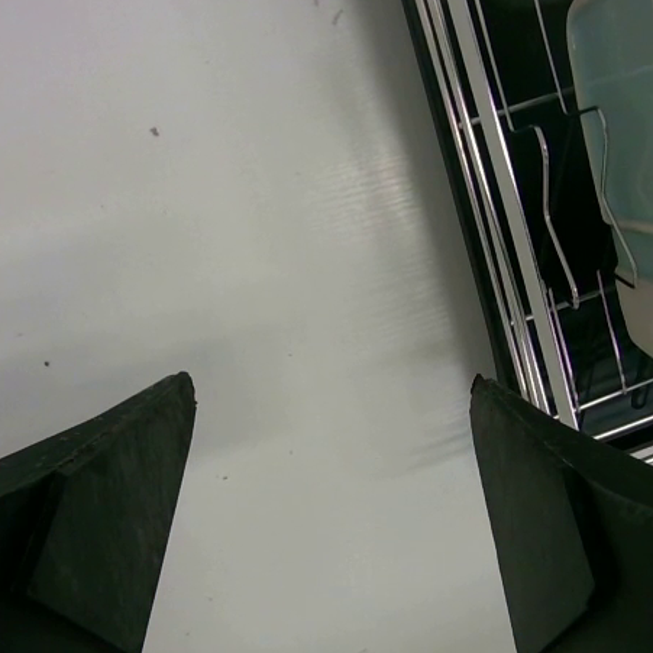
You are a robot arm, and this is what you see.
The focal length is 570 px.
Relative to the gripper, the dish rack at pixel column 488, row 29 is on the right.
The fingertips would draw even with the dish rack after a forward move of 21.0 cm.
